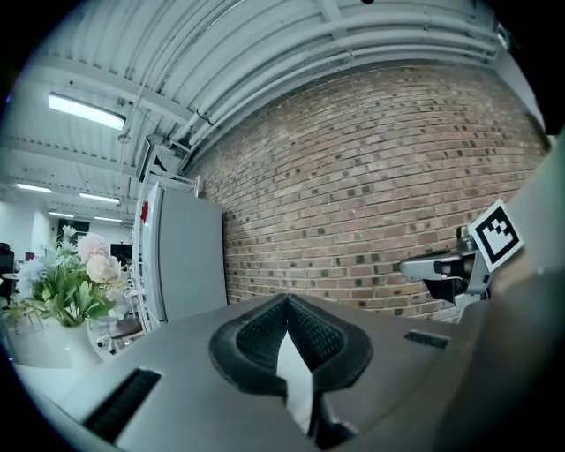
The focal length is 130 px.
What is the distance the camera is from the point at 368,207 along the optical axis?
2.014ft

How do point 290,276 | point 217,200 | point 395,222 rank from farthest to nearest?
point 217,200
point 290,276
point 395,222

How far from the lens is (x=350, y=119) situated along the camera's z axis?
0.674 meters

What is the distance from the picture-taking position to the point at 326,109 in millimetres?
764

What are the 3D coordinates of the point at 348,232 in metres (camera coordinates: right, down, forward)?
(0.330, 0.026, 0.657)

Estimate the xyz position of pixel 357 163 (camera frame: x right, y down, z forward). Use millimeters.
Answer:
(407, -356, 650)

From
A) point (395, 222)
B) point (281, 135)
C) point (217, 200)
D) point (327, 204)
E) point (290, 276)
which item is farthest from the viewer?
point (217, 200)

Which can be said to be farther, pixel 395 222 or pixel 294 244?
pixel 294 244

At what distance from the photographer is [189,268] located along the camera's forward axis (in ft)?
2.522

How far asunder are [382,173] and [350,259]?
0.487m

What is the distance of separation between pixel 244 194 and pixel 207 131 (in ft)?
3.542

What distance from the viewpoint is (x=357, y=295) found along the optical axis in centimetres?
59.8

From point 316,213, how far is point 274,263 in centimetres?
41.6

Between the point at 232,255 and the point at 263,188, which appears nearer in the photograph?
the point at 263,188

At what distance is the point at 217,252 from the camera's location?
3.252ft

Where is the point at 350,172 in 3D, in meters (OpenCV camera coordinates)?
(0.367, -0.306, 0.669)

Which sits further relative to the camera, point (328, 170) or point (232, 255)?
point (232, 255)

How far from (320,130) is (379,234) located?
754 millimetres

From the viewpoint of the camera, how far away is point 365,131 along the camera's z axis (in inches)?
24.73

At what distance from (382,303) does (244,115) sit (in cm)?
206.8

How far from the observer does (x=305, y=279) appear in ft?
2.450

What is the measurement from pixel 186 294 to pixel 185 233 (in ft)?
1.343

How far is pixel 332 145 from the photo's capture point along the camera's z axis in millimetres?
729
